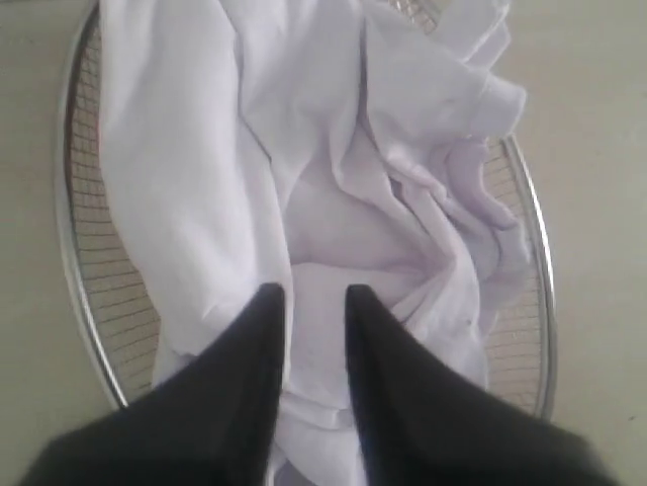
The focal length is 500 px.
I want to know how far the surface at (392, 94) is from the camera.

24.6cm

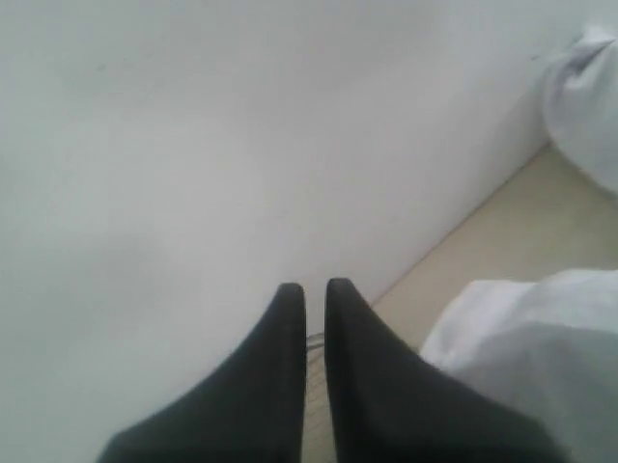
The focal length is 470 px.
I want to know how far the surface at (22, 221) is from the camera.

21.3cm

